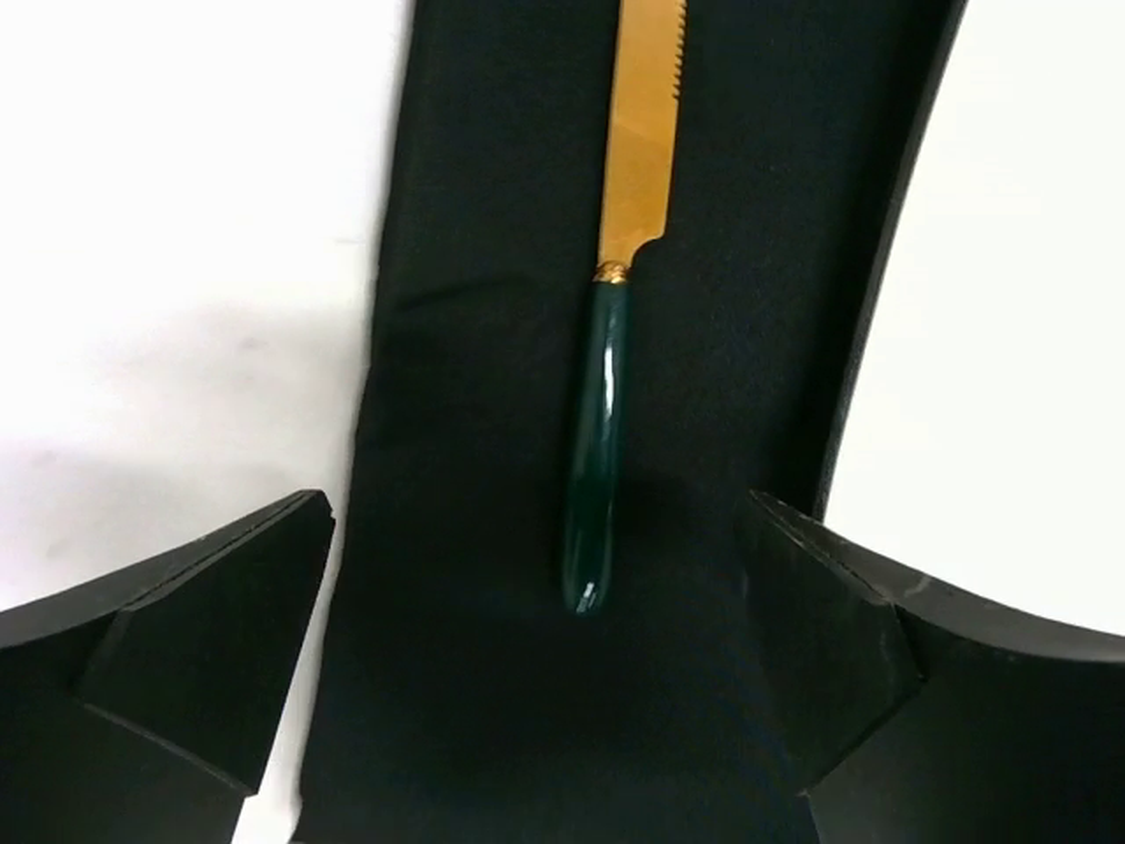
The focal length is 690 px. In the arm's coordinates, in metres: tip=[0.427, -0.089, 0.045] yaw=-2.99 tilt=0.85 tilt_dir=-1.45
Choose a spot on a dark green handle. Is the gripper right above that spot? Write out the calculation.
Dark green handle: pixel (607, 352)
Where the gripper would land: (540, 492)
Error right in the picture: about 0.016 m
Error up in the picture: about 0.035 m
Picture right, in the arm's axes = (cos(yaw), sin(yaw)) = (cos(-2.99), sin(-2.99)) = (-0.989, -0.151)
Picture up, in the arm's axes = (-sin(yaw), cos(yaw)) = (0.151, -0.989)
Move = error right * picture right + error up * picture up = 0.016 * (-0.989, -0.151) + 0.035 * (0.151, -0.989) = (-0.011, -0.037) m
New position = tip + move = (0.427, -0.089) + (-0.011, -0.037) = (0.416, -0.126) m
Distance to move = sqrt((-0.011)^2 + (-0.037)^2) = 0.039 m
Lined up (within 0.02 m)? 0.039 >= 0.02, so no
